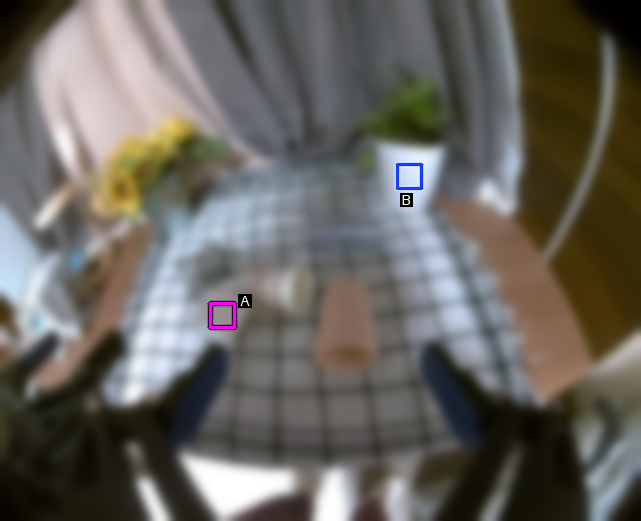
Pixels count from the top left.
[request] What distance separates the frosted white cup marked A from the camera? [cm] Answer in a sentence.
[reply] The frosted white cup marked A sits 31.1 centimetres from the camera.
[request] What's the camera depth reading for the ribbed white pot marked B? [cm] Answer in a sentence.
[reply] The ribbed white pot marked B sits 40.8 centimetres from the camera.
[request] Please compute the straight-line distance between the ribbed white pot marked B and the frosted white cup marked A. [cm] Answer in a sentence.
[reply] In the real scene, the ribbed white pot marked B and the frosted white cup marked A are separated by 38.7 centimetres, point to point.
